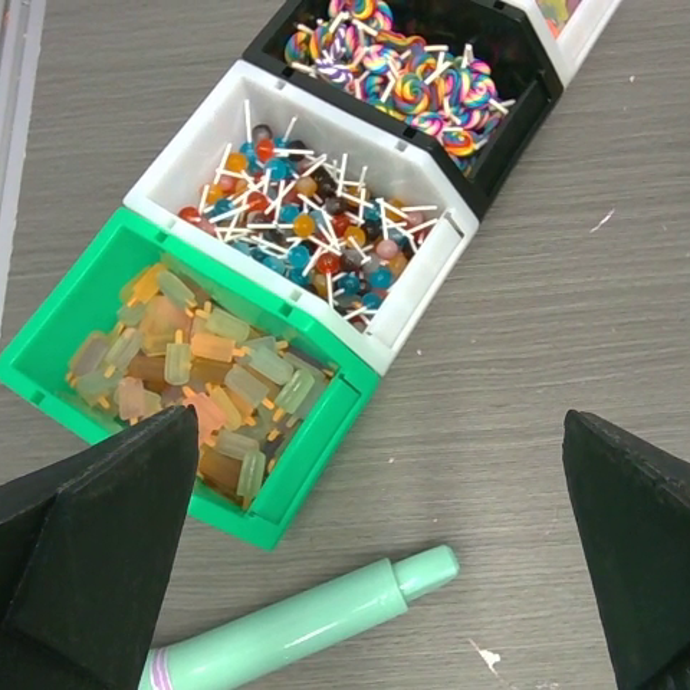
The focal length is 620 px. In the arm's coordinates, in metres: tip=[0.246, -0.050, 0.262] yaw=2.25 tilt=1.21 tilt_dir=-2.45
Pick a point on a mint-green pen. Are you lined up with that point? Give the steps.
Mint-green pen: pixel (247, 647)
Spot straight below the gripper: (399, 512)
Gap right in the picture ≈ -0.082 m
Gap up in the picture ≈ -0.073 m
Picture right, in the arm's axes = (cos(yaw), sin(yaw)) = (cos(2.25), sin(2.25)) = (-0.628, 0.778)
Picture up, in the arm's axes = (-sin(yaw), cos(yaw)) = (-0.778, -0.628)
Move = gap right · picture right + gap up · picture up = -0.082 · (-0.628, 0.778) + (-0.073) · (-0.778, -0.628) = (0.108, -0.018) m
Target = tip + move = (0.246, -0.050) + (0.108, -0.018) = (0.354, -0.068) m
Length of the move = √(0.108² + (-0.018)²) = 0.109 m
Lined up (within 0.02 m)? 0.109 ≥ 0.02, so no
